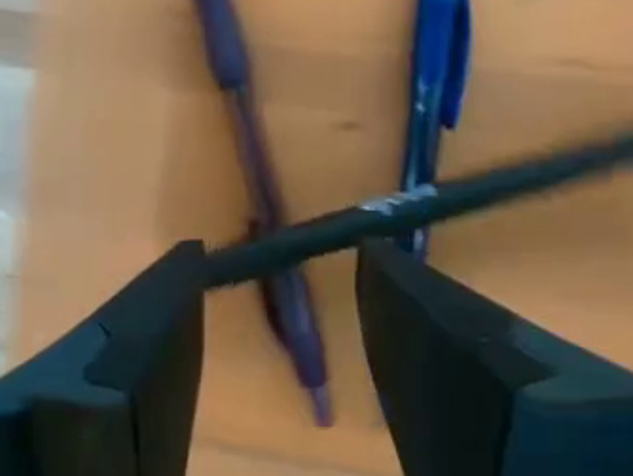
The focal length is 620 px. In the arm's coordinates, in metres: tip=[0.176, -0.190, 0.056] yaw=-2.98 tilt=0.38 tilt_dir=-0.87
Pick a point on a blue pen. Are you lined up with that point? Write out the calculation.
Blue pen: pixel (433, 31)
Spot straight below the gripper: (311, 225)
Gap right in the picture ≈ 0.030 m
Gap up in the picture ≈ 0.050 m
Picture right, in the arm's axes = (cos(yaw), sin(yaw)) = (cos(-2.98), sin(-2.98)) = (-0.987, -0.161)
Picture up, in the arm's axes = (-sin(yaw), cos(yaw)) = (0.161, -0.987)
Move = gap right × picture right + gap up × picture up = 0.030 × (-0.987, -0.161) + 0.050 × (0.161, -0.987) = (-0.022, -0.054) m
Target = tip + move = (0.176, -0.190) + (-0.022, -0.054) = (0.154, -0.244) m
Length of the move = √((-0.022)² + (-0.054)²) = 0.058 m
Lined up (within 0.02 m)? 0.058 ≥ 0.02, so no
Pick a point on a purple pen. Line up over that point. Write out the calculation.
Purple pen: pixel (253, 171)
Spot straight below the gripper: (311, 225)
Gap right in the picture ≈ -0.017 m
Gap up in the picture ≈ 0.012 m
Picture right, in the arm's axes = (cos(yaw), sin(yaw)) = (cos(-2.98), sin(-2.98)) = (-0.987, -0.161)
Picture up, in the arm's axes = (-sin(yaw), cos(yaw)) = (0.161, -0.987)
Move = gap right × picture right + gap up × picture up = -0.017 × (-0.987, -0.161) + 0.012 × (0.161, -0.987) = (0.019, -0.009) m
Target = tip + move = (0.176, -0.190) + (0.019, -0.009) = (0.195, -0.199) m
Length of the move = √(0.019² + (-0.009)²) = 0.021 m
Already lined up (within 0.02 m)? 0.021 ≥ 0.02, so no
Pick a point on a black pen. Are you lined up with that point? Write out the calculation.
Black pen: pixel (444, 201)
Spot straight below the gripper: (311, 225)
Gap right in the picture ≈ 0.034 m
Gap up in the picture ≈ 0.006 m
Picture right, in the arm's axes = (cos(yaw), sin(yaw)) = (cos(-2.98), sin(-2.98)) = (-0.987, -0.161)
Picture up, in the arm's axes = (-sin(yaw), cos(yaw)) = (0.161, -0.987)
Move = gap right × picture right + gap up × picture up = 0.034 × (-0.987, -0.161) + 0.006 × (0.161, -0.987) = (-0.033, -0.011) m
Target = tip + move = (0.176, -0.190) + (-0.033, -0.011) = (0.143, -0.201) m
Length of the move = √((-0.033)² + (-0.011)²) = 0.035 m
Lined up (within 0.02 m)? 0.035 ≥ 0.02, so no
